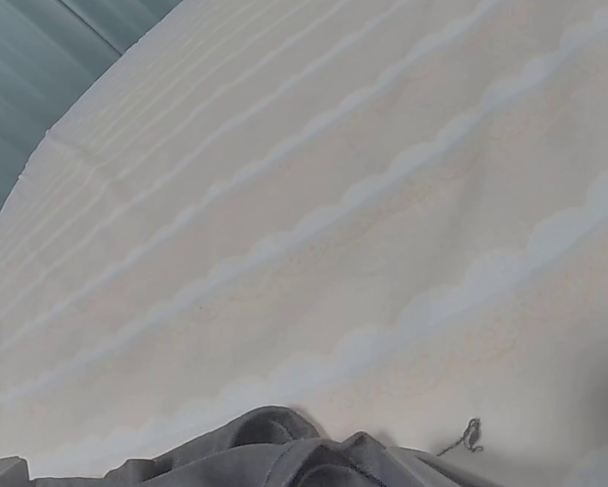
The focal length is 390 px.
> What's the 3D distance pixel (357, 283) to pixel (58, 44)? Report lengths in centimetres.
161.4 cm.
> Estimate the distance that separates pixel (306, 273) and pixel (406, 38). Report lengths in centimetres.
18.3 cm.
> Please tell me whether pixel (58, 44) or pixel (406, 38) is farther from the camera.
Pixel (58, 44).
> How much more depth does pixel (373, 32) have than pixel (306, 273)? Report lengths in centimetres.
9.6 cm.
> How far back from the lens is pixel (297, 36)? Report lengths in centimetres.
35.7 cm.
